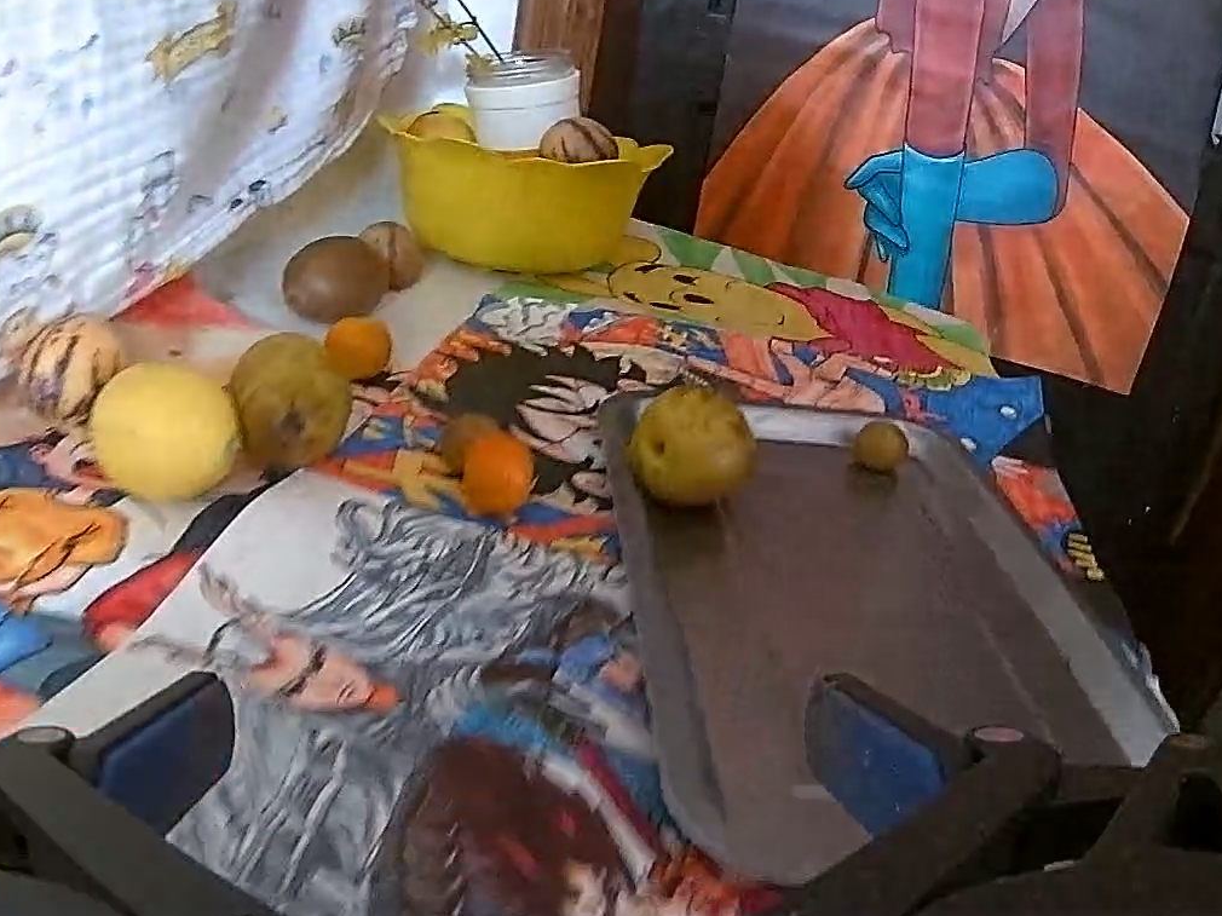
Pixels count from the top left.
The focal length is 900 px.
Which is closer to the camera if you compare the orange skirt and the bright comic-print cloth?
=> bright comic-print cloth
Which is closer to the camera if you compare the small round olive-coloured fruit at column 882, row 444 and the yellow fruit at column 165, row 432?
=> yellow fruit
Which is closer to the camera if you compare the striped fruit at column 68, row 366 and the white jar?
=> striped fruit
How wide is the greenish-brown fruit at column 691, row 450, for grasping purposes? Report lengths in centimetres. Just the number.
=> 5.1
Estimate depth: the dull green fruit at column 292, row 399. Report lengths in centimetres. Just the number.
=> 33.7
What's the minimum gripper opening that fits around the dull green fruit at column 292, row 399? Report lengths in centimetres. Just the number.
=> 4.9
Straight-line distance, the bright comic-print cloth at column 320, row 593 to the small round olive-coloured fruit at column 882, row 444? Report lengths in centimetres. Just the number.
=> 29.1
